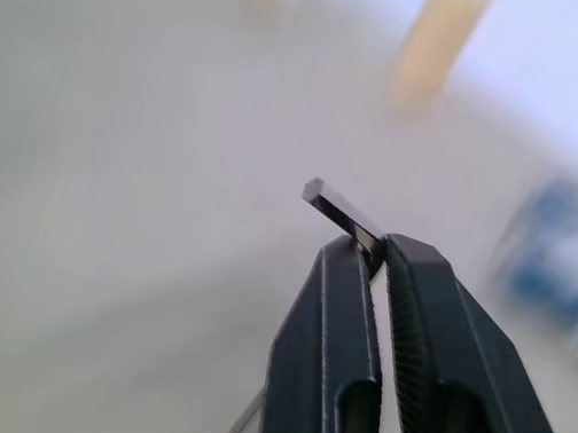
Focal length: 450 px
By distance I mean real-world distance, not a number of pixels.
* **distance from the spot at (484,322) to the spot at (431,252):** 1.8 cm
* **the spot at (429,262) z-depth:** 7.8 cm
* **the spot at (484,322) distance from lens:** 6.8 cm
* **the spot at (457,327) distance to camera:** 6.5 cm
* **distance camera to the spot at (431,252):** 8.3 cm
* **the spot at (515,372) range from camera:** 6.1 cm
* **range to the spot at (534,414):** 5.8 cm
